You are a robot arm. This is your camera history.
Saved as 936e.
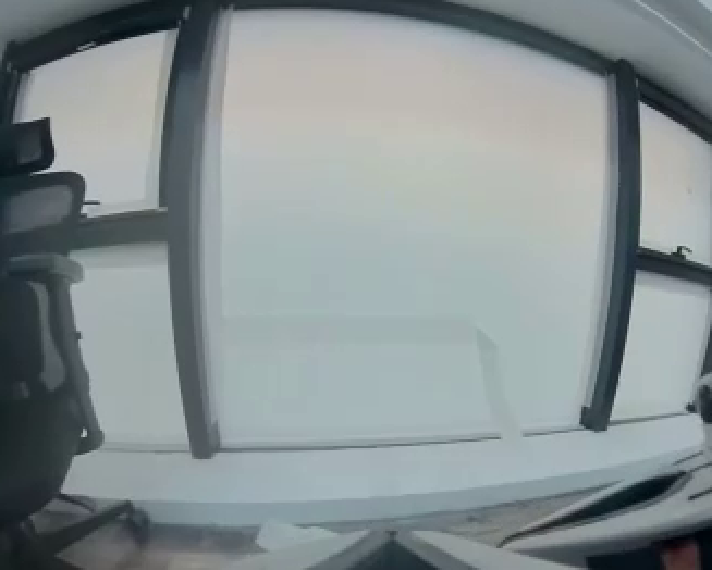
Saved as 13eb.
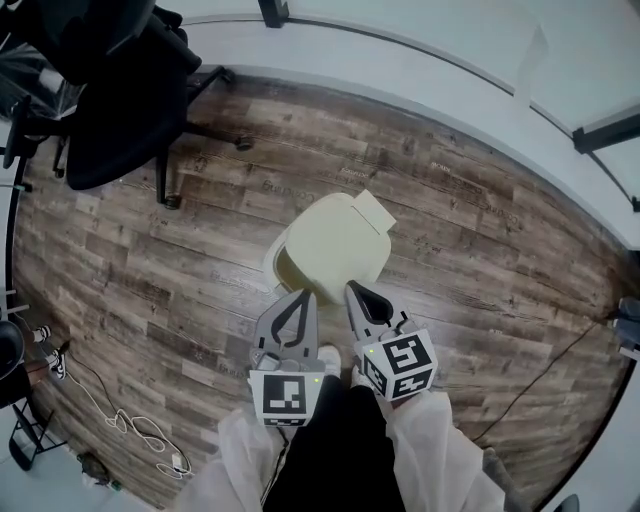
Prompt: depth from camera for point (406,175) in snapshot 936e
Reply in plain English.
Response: Along the camera's viewing axis, point (406,175) in snapshot 936e is 115.5 cm out.

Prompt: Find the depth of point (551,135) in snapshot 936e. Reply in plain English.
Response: Point (551,135) in snapshot 936e sits 120.3 cm from the camera.

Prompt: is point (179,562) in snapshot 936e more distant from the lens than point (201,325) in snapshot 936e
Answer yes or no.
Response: No.

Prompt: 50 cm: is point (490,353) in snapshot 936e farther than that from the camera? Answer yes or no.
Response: Yes.

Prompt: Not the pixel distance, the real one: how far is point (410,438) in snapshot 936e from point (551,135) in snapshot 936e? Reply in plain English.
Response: The estimated distance from point (551,135) in snapshot 936e to point (410,438) in snapshot 936e is 135.3 cm.

